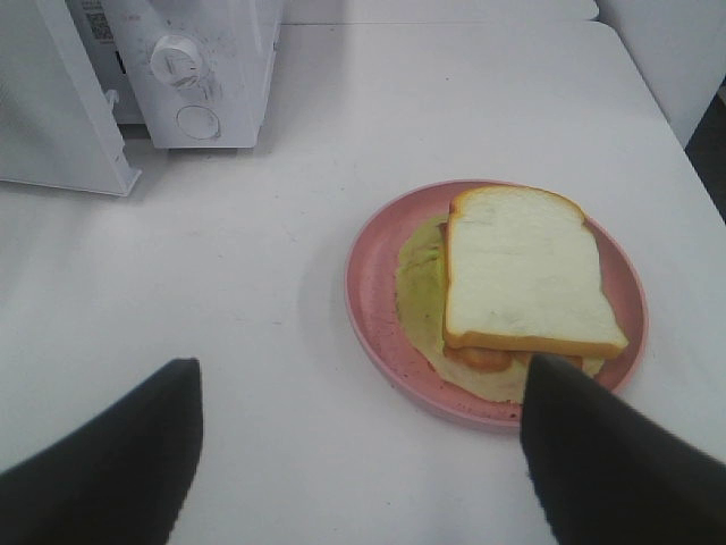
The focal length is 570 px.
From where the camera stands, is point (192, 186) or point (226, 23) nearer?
point (226, 23)

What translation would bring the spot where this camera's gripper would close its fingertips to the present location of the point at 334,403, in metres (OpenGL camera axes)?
(-0.019, -0.071, -0.258)

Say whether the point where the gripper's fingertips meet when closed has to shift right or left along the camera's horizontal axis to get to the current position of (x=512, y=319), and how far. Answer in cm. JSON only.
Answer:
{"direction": "right", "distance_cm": 9.4}

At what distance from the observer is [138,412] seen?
0.092 metres

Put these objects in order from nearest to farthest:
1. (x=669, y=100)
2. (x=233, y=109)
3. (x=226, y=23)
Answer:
(x=226, y=23) < (x=233, y=109) < (x=669, y=100)

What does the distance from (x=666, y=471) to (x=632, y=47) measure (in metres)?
0.696

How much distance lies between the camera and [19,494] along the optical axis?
0.069m

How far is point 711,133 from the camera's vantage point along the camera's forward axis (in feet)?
2.080

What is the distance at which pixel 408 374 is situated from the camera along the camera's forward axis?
38.4 cm

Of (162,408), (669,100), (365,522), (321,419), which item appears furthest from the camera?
(669,100)

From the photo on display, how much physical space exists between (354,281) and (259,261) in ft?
0.280

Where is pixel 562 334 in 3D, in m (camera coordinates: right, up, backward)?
(0.124, -0.052, -0.355)

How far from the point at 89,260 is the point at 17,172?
4.45 inches

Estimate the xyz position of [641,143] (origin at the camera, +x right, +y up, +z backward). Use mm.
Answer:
(270, 103, -555)

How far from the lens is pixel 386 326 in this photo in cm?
41.0

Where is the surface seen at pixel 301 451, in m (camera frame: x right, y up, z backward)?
(-0.039, -0.127, -0.358)

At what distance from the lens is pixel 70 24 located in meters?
0.396

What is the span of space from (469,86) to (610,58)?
0.177 metres

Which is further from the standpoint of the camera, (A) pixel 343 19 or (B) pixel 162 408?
(A) pixel 343 19

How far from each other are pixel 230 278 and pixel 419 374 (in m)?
0.167

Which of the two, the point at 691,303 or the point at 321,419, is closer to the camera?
the point at 321,419

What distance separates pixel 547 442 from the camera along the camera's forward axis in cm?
10.8

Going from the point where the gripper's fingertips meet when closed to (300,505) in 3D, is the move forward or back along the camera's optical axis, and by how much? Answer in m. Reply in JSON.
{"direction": "forward", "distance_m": 0.217}

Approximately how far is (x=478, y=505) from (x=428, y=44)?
0.509 meters

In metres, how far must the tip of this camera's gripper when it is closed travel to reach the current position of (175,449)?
0.039

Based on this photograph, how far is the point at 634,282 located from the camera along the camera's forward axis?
41.5 cm

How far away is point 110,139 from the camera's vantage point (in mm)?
463
